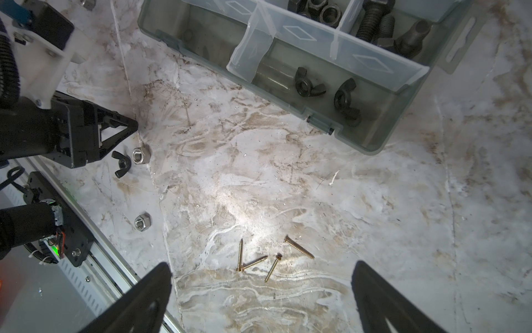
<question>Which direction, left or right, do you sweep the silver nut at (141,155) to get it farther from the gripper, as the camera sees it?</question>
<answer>Left.</answer>
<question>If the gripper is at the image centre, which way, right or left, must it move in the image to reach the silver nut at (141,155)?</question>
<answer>Left.</answer>
